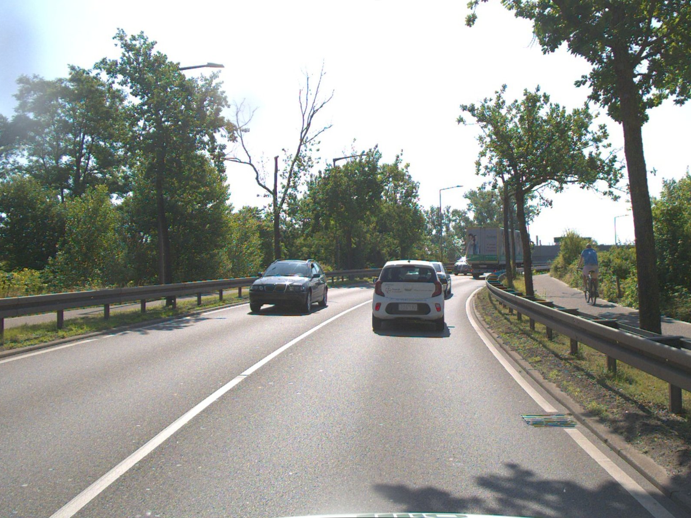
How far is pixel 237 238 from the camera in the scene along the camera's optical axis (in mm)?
41406

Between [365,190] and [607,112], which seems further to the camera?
[365,190]

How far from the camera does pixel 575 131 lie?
58.1 feet

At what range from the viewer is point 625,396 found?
686 cm

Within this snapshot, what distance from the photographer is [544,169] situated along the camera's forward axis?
1855 centimetres

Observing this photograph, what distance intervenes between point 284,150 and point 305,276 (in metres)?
12.8

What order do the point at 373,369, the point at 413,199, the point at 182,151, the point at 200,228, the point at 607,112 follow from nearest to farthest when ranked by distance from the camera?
the point at 373,369
the point at 607,112
the point at 182,151
the point at 200,228
the point at 413,199

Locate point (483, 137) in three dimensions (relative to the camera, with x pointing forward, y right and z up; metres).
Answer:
(18.53, 3.68, 3.12)

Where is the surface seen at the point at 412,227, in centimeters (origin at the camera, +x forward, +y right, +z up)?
(6485, 625, 281)

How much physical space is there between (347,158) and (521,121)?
2732 cm

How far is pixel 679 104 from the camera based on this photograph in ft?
32.8

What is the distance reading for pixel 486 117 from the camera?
1847 centimetres

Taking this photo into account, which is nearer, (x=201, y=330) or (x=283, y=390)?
(x=283, y=390)

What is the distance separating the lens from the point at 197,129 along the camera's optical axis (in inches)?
810

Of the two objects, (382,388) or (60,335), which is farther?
(60,335)

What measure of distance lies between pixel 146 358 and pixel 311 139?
77.1 feet

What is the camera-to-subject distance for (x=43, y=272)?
29612 millimetres

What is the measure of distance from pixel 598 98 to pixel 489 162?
10.1 m

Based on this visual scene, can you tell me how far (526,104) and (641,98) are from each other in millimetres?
8308

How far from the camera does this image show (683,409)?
6376 millimetres

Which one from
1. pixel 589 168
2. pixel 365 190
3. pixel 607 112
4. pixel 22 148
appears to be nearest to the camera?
pixel 607 112

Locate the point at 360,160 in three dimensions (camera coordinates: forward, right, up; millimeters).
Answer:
(43525, 947, 5876)

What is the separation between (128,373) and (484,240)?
44.6 metres
